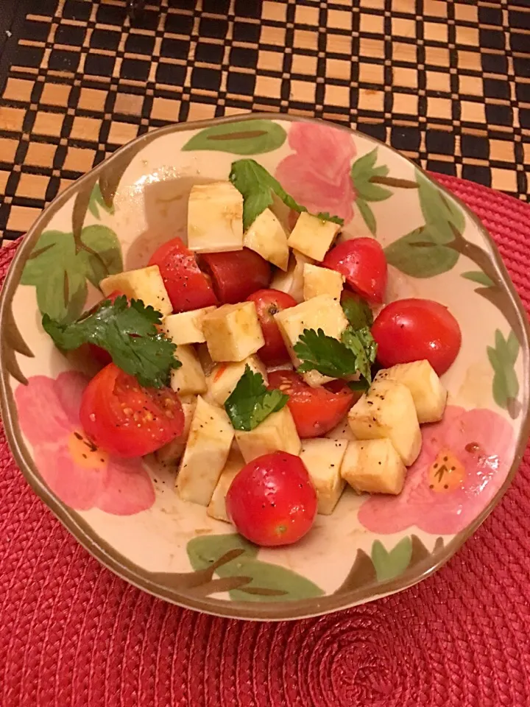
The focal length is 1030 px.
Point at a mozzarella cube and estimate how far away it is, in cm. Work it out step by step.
Pixel: (204, 453)
Endpoints: (193, 502), (215, 406)
Span in the image = √((215 − 193)² + (502 − 406)²) = 98 px
Real span ≈ 2.8 cm
Depth = focal length × real span / span in the image = 1030 × 2.8 / 98 = 29.4 cm
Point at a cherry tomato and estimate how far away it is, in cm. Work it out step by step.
Pixel: (129, 414)
Endpoints: (82, 398), (182, 431)
Span in the image = √((182 − 82)² + (431 − 398)²) = 105 px
Real span ≈ 3.0 cm
Depth = focal length × real span / span in the image = 1030 × 3.0 / 105 = 29.4 cm
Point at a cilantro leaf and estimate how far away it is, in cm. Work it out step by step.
Pixel: (121, 338)
Endpoints: (45, 314), (180, 363)
Span in the image = √((180 − 45)² + (363 − 314)²) = 144 px
Real span ≈ 4.1 cm
Depth = focal length × real span / span in the image = 1030 × 4.1 / 144 = 29.3 cm
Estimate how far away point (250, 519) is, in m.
0.28
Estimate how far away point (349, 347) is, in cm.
30.4
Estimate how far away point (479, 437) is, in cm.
29.9
